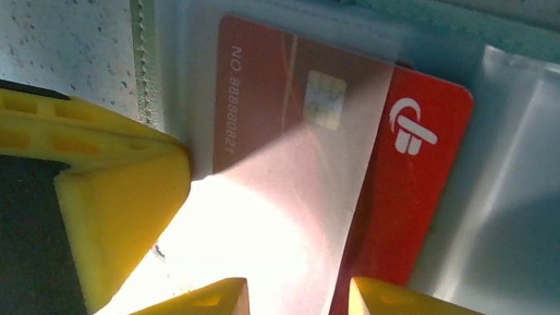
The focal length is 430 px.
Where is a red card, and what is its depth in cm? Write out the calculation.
Pixel: (410, 191)
Endpoints: (354, 217), (425, 236)
Apparent size = √((425 − 354)² + (236 − 217)²) = 73 px
Actual size ≈ 1.5 cm
Distance from the camera = focal length × actual size / apparent size = 430 × 1.5 / 73 = 8.8 cm
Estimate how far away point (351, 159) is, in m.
0.088
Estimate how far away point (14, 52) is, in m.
0.168
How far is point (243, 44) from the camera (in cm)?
9.2
